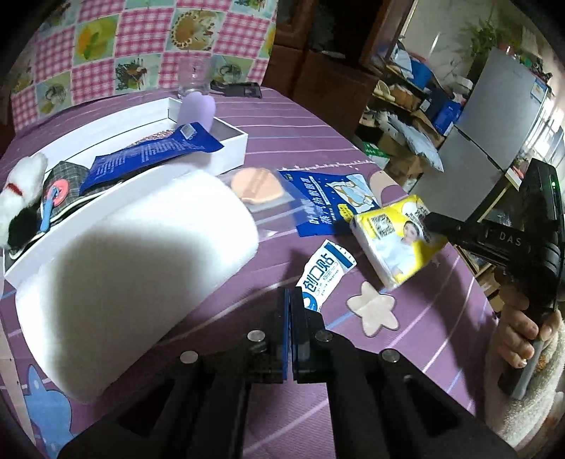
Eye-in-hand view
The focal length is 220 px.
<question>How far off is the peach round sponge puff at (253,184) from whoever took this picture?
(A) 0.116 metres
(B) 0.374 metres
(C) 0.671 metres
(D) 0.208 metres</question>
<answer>D</answer>
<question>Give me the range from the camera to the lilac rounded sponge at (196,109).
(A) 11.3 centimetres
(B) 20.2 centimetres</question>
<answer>B</answer>
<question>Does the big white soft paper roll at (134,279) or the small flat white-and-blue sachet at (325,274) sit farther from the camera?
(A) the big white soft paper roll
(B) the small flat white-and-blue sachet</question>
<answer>B</answer>
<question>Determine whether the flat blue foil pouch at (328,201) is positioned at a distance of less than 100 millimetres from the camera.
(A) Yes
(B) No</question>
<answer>B</answer>
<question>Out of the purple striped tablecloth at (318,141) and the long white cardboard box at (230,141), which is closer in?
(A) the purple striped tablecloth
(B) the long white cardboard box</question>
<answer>B</answer>
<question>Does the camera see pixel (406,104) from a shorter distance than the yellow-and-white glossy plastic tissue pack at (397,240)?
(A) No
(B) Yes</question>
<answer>A</answer>
